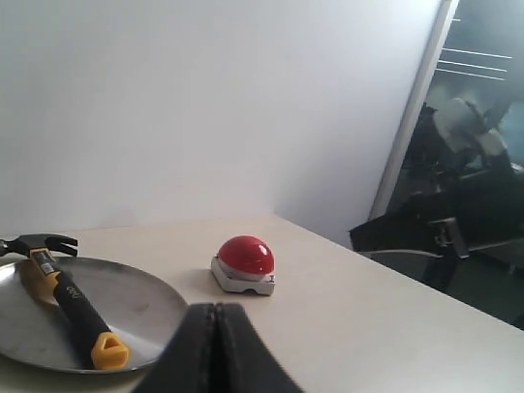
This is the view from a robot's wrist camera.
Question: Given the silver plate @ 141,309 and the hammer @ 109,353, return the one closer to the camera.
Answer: the hammer

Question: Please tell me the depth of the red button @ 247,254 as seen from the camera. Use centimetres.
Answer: approx. 70.7 cm

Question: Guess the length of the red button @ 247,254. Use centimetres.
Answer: approx. 8.4 cm

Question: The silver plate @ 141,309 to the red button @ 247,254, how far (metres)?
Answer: approx. 0.181 m

